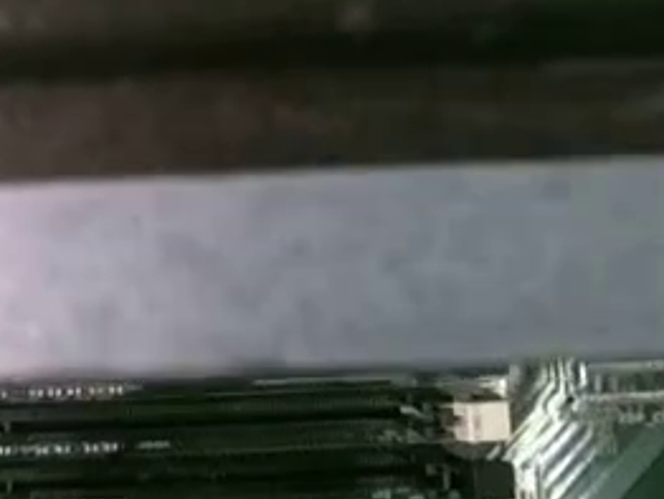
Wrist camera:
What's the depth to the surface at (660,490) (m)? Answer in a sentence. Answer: The camera is 0.195 m from the surface at (660,490).
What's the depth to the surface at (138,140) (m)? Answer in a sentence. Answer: The camera is 0.032 m from the surface at (138,140).
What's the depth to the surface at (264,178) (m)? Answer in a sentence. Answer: The camera is 0.033 m from the surface at (264,178).
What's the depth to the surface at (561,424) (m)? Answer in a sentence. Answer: The camera is 0.192 m from the surface at (561,424).
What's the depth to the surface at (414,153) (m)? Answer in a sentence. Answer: The camera is 0.034 m from the surface at (414,153).
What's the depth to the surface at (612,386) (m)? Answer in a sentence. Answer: The camera is 0.194 m from the surface at (612,386).
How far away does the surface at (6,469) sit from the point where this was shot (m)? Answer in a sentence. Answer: It's 0.173 m away.
